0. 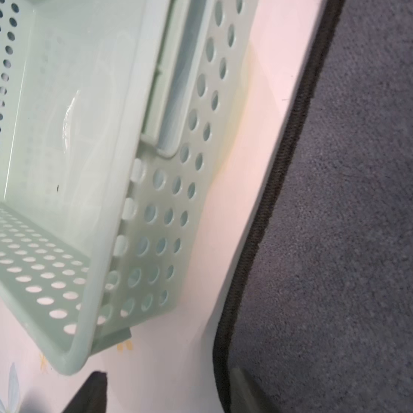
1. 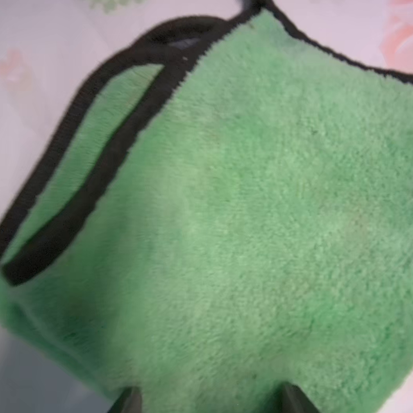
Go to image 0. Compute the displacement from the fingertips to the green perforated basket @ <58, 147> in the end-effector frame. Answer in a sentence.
For the jaws to reach the green perforated basket @ <58, 147>, they need to travel 11.4 centimeters left, 3.9 centimeters up and 19.7 centimeters forward.

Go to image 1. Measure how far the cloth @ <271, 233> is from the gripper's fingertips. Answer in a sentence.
The distance separating the cloth @ <271, 233> from the fingertips is 5.6 centimeters.

